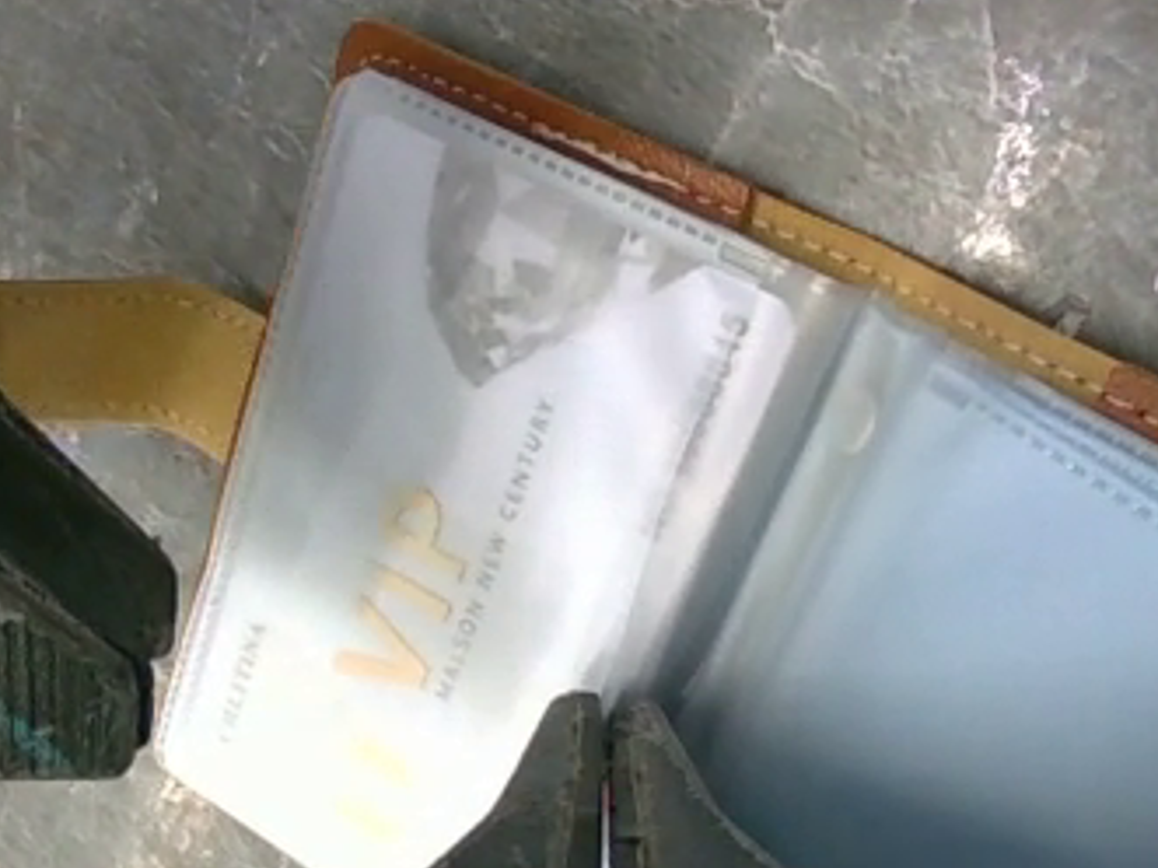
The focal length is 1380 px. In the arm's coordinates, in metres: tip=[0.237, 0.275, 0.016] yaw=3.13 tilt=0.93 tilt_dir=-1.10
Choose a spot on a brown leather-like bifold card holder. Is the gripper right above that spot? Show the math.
Brown leather-like bifold card holder: at (1075, 677)
Going straight down, the gripper lands at: (618, 725)
Offset right in the image ≈ 0.049 m
Offset up in the image ≈ 0.011 m
Image right, in the arm's axes = (cos(yaw), sin(yaw)) = (cos(3.13), sin(3.13)) = (-1.000, 0.012)
Image up, in the arm's axes = (-sin(yaw), cos(yaw)) = (-0.012, -1.000)
Move = offset right · image right + offset up · image up = 0.049 · (-1.000, 0.012) + 0.011 · (-0.012, -1.000) = (-0.049, -0.010) m
New position = tip + move = (0.237, 0.275) + (-0.049, -0.010) = (0.188, 0.265) m
Distance to move = √((-0.049)² + (-0.010)²) = 0.050 m
Lined up (within 0.02 m)? 0.050 ≥ 0.02, so no
